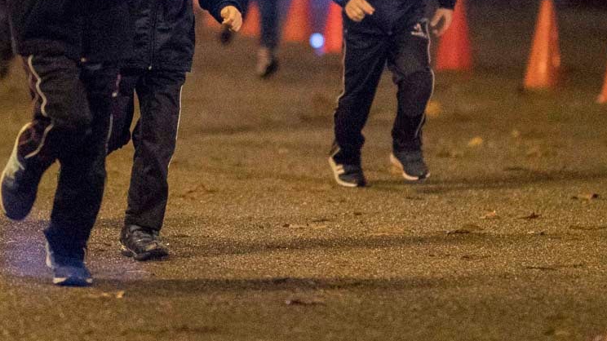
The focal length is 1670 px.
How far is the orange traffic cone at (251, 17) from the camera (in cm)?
1806.2
